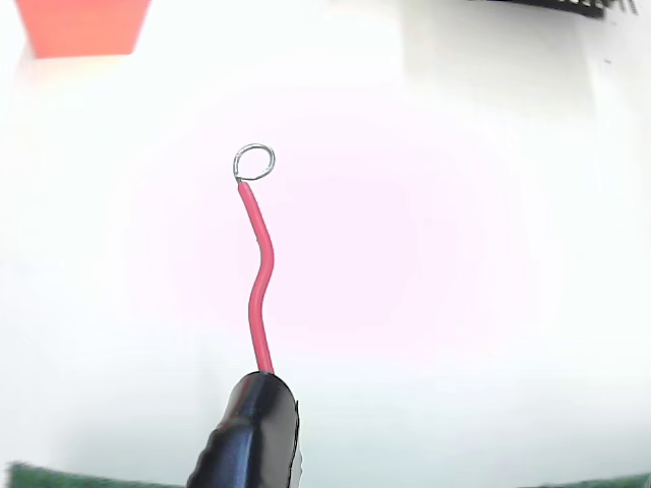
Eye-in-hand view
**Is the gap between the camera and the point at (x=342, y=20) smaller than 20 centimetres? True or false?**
false

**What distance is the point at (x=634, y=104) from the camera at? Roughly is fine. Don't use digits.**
thirty-one centimetres

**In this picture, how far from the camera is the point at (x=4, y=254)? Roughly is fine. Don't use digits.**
twenty-six centimetres

